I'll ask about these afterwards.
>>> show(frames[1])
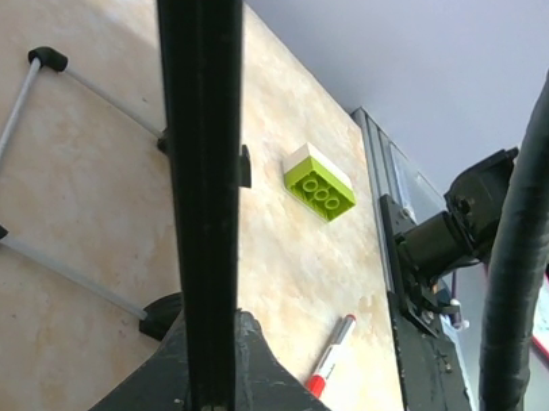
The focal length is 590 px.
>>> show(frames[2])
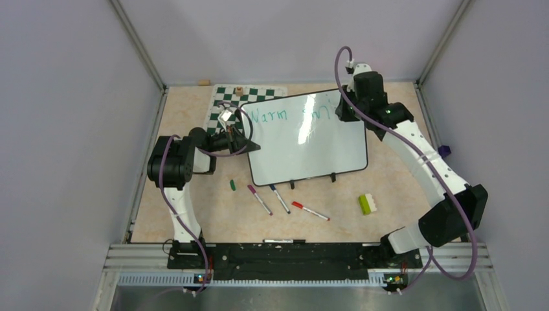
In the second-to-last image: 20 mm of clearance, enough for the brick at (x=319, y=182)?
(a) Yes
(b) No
b
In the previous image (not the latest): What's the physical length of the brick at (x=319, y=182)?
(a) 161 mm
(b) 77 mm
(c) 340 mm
b
